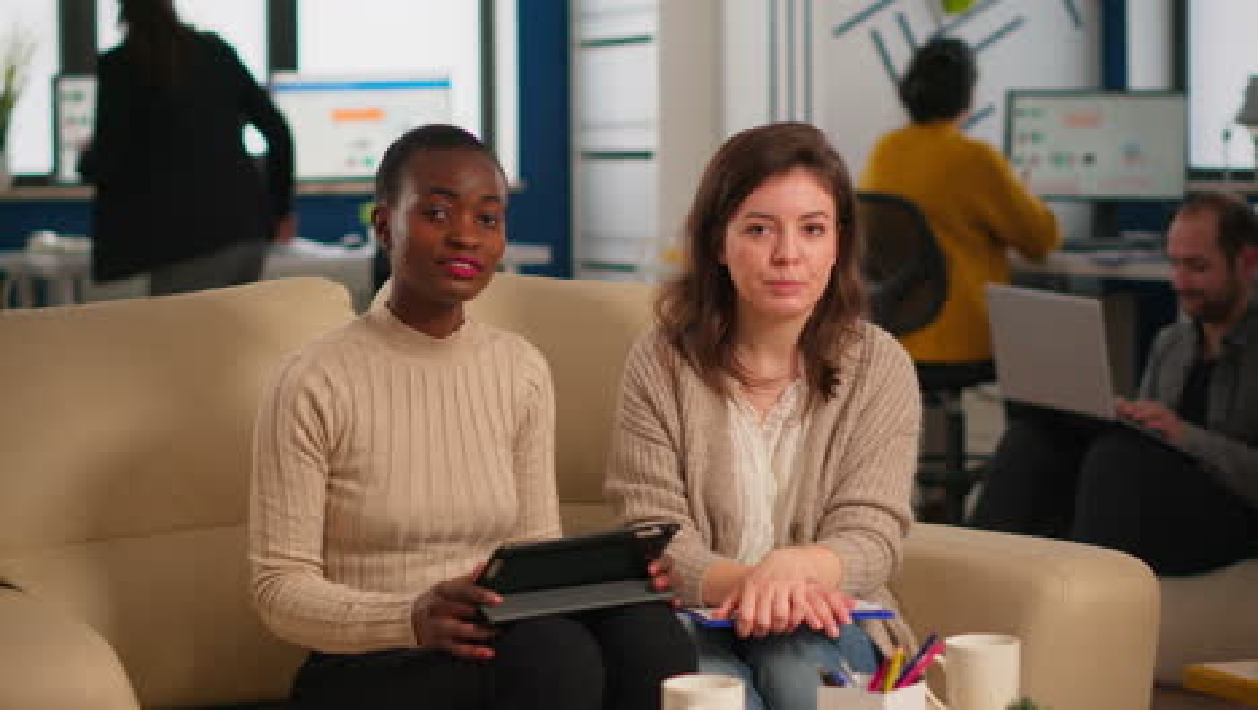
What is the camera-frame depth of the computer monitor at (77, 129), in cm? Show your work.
Opposite edges: (74, 75), (74, 183)
True size across the view ≈ 34.8 cm
Apparent size = 183 − 75 = 108 px
Focal length ≈ 1940 px
Distance = focal length × true size / apparent size = 1940 × 34.8 / 108 = 625.1 cm
